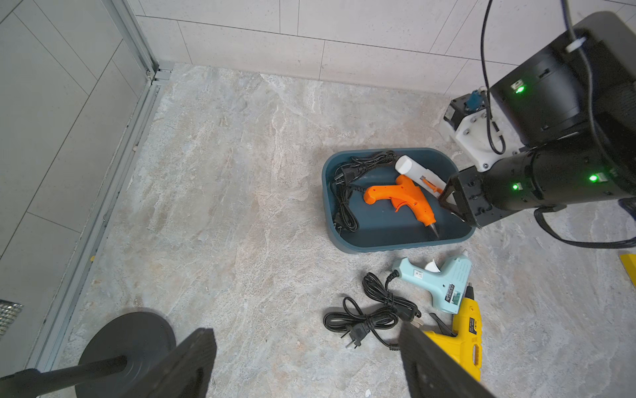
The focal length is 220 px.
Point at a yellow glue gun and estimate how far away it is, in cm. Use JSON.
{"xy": [468, 330], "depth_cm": 32.3}
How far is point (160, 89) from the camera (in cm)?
47.3
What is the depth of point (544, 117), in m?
0.208
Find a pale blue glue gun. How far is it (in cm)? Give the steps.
Position in the image: (444, 279)
Opposite edges: (392, 265), (466, 286)
Size in the image = √((466 − 392)² + (286 − 265)²) = 77 px
Actual size ≈ 12.0 cm
Distance = focal length × actual size ÷ size in the image = 220 × 12.0 ÷ 77 = 34.3 cm
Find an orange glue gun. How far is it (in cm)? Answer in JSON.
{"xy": [399, 199], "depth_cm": 40.4}
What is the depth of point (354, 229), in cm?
37.8
